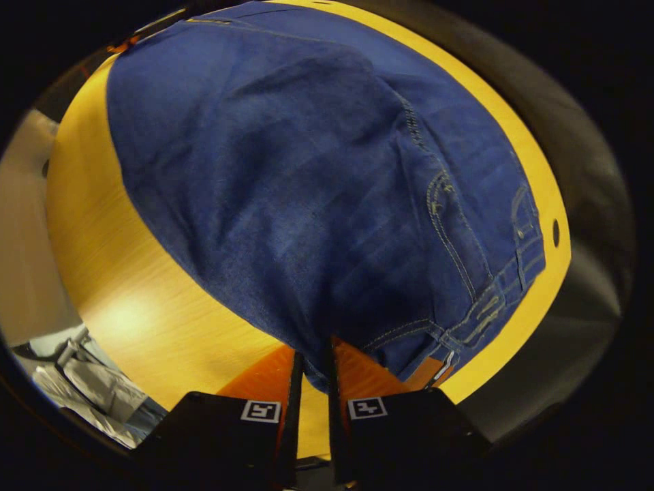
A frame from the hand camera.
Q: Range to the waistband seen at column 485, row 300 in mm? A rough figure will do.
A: 133 mm.
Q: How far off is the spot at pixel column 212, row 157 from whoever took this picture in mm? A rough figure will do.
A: 101 mm.
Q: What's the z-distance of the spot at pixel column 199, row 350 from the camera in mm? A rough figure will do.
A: 120 mm.
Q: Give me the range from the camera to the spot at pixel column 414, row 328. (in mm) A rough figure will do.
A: 125 mm.
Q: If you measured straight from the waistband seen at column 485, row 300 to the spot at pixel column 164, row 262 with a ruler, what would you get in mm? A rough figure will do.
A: 231 mm.
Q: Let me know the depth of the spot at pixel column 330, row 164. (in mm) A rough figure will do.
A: 112 mm.
